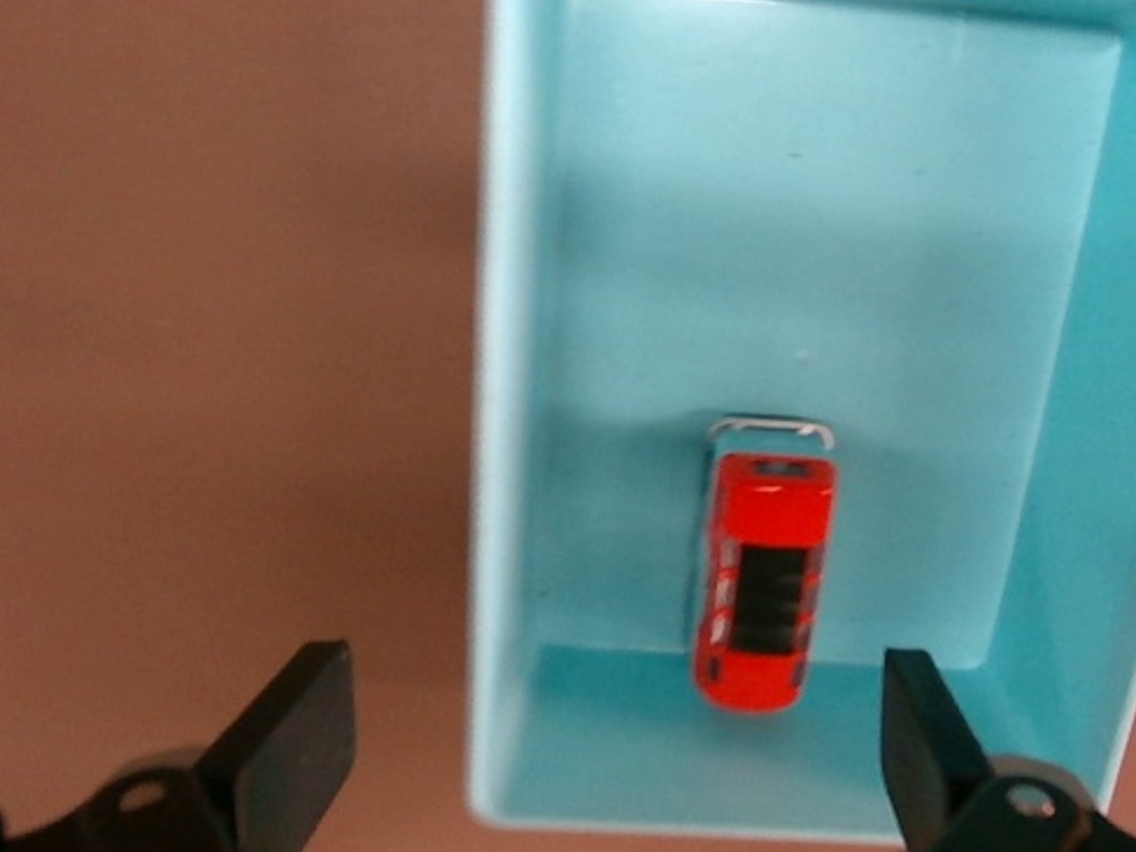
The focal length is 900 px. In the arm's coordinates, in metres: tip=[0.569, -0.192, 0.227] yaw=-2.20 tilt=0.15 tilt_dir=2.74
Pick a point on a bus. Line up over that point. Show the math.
Bus: pixel (764, 580)
Where the gripper would land: (636, 346)
Gap right in the image ≈ 0.048 m
Gap up in the image ≈ -0.079 m
Image right, in the arm's axes = (cos(yaw), sin(yaw)) = (cos(-2.20), sin(-2.20)) = (-0.589, -0.808)
Image up, in the arm's axes = (-sin(yaw), cos(yaw)) = (0.808, -0.589)
Move = gap right × image right + gap up × image up = 0.048 × (-0.589, -0.808) + (-0.079) × (0.808, -0.589) = (-0.092, 0.008) m
Goal = tip + move = (0.569, -0.192) + (-0.092, 0.008) = (0.477, -0.184) m
Distance to move = √((-0.092)² + 0.008²) = 0.092 m
Lined up already (within 0.02 m)? 0.092 ≥ 0.02, so no
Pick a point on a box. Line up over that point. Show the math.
Box: pixel (494, 364)
Where the gripper would land: (636, 346)
Gap right in the image ≈ -0.046 m
Gap up in the image ≈ 0.017 m
Image right, in the arm's axes = (cos(yaw), sin(yaw)) = (cos(-2.20), sin(-2.20)) = (-0.589, -0.808)
Image up, in the arm's axes = (-sin(yaw), cos(yaw)) = (0.808, -0.589)
Move = gap right × image right + gap up × image up = -0.046 × (-0.589, -0.808) + 0.017 × (0.808, -0.589) = (0.041, 0.027) m
Goal = tip + move = (0.569, -0.192) + (0.041, 0.027) = (0.610, -0.165) m
Distance to move = √(0.041² + 0.027²) = 0.049 m
Lined up already (within 0.02 m)? 0.049 ≥ 0.02, so no
